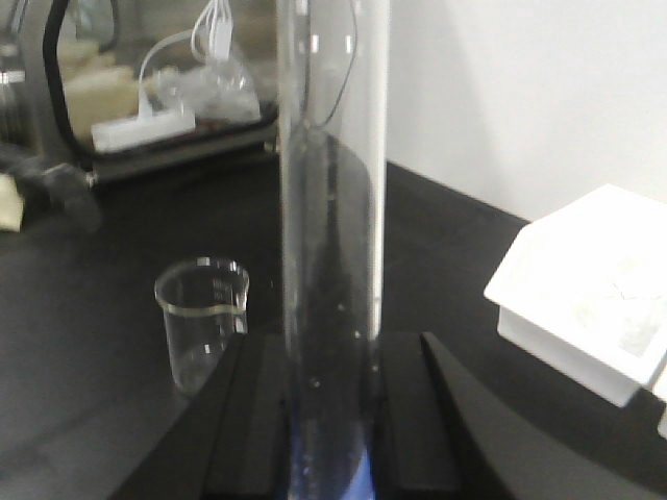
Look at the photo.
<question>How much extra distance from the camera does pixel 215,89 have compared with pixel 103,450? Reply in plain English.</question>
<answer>Looks like 405 mm.</answer>
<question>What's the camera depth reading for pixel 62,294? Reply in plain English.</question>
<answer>Pixel 62,294 sits about 610 mm away.</answer>
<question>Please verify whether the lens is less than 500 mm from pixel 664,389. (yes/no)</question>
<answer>yes</answer>
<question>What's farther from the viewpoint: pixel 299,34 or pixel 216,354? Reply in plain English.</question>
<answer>Farther: pixel 216,354</answer>
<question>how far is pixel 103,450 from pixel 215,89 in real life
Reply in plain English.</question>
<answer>I get 578 mm.</answer>
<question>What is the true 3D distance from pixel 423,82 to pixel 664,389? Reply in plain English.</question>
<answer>Approximately 583 mm.</answer>
